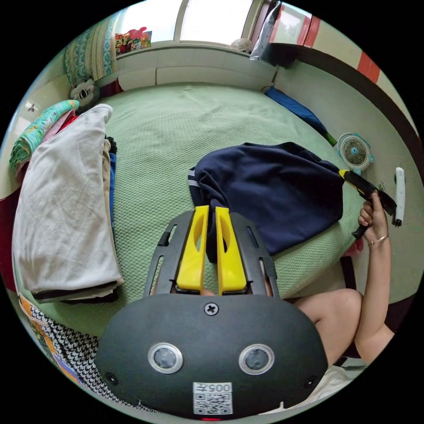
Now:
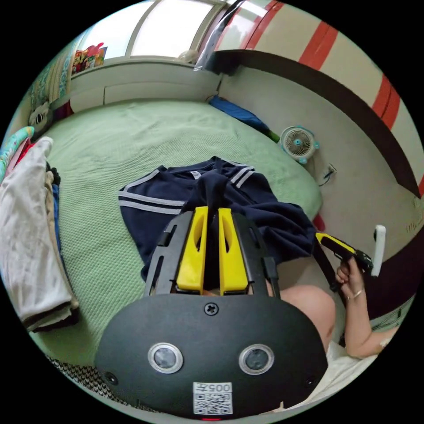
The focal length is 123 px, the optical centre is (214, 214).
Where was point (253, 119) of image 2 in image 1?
[312, 117]
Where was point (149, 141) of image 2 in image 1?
[215, 124]
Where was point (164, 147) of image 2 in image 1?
[232, 134]
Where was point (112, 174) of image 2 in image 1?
[180, 152]
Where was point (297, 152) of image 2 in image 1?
[353, 161]
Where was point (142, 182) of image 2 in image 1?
[214, 165]
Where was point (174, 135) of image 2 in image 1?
[239, 122]
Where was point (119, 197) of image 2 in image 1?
[188, 176]
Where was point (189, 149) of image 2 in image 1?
[257, 139]
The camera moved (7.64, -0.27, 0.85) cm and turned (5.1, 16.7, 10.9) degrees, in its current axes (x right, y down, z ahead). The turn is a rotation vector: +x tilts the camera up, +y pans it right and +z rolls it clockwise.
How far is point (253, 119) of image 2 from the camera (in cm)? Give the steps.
In image 1: (312, 117)
Lens distortion: too large to triangulate
Depth ~ 84.2 cm
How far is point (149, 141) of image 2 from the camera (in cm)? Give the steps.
In image 1: (215, 124)
Lens distortion: too large to triangulate
Depth ~ 37.8 cm
